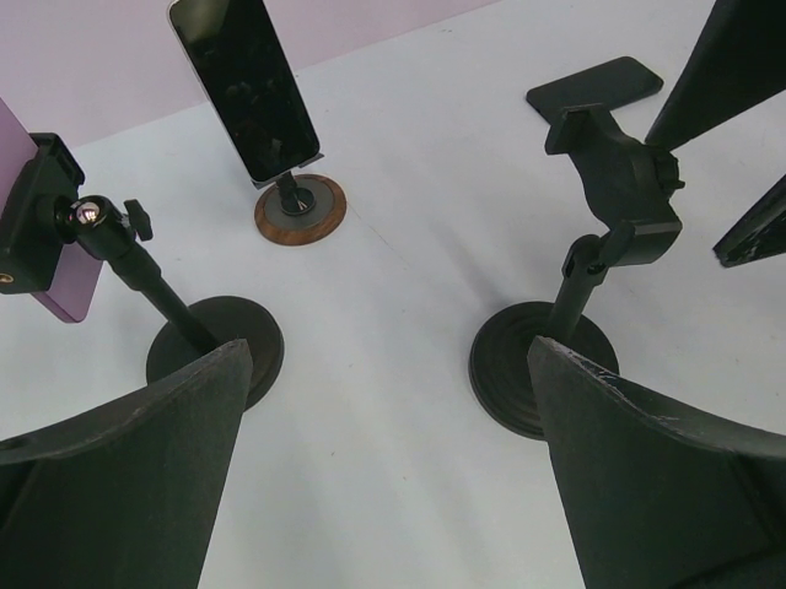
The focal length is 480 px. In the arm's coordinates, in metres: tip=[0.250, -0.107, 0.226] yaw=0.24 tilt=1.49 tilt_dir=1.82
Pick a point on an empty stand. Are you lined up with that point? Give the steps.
Empty stand: at (500, 367)
Where the gripper would land if lowered straight down: (423, 504)
Gap right in the image ≈ 0.062 m
Gap up in the image ≈ 0.093 m
Image right, in the arm's axes = (cos(yaw), sin(yaw)) = (cos(0.24), sin(0.24)) = (0.971, 0.238)
Image up, in the arm's axes = (-sin(yaw), cos(yaw)) = (-0.238, 0.971)
Move = gap right · image right + gap up · image up = 0.062 · (0.971, 0.238) + 0.093 · (-0.238, 0.971) = (0.038, 0.105) m
Target = tip + move = (0.250, -0.107) + (0.038, 0.105) = (0.288, -0.002) m
Distance to move = √(0.038² + 0.105²) = 0.112 m
Lined up (within 0.02 m)? 0.112 ≥ 0.02, so no
